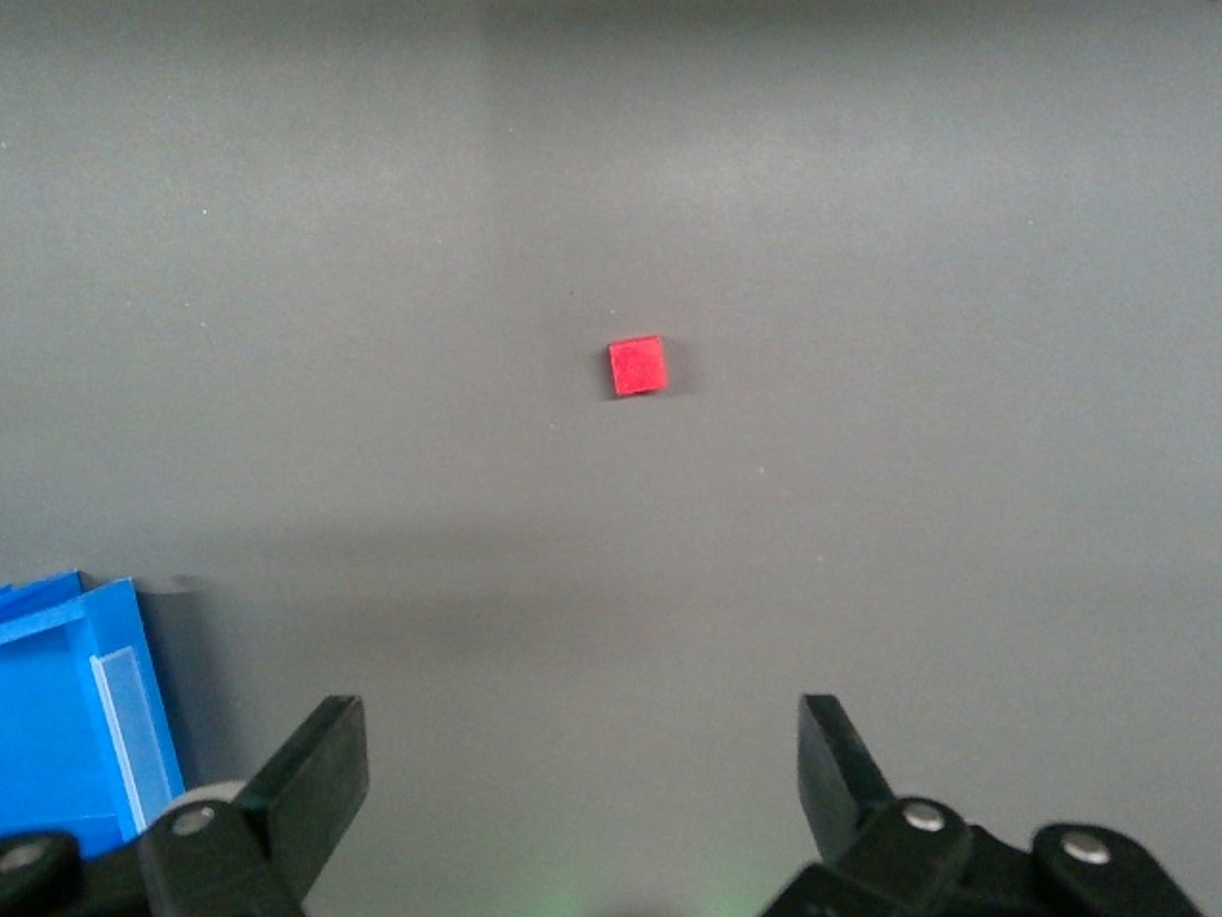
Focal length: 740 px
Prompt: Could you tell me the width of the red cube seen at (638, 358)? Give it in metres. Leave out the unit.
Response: 0.039

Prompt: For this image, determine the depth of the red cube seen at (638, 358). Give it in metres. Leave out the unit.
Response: 0.534

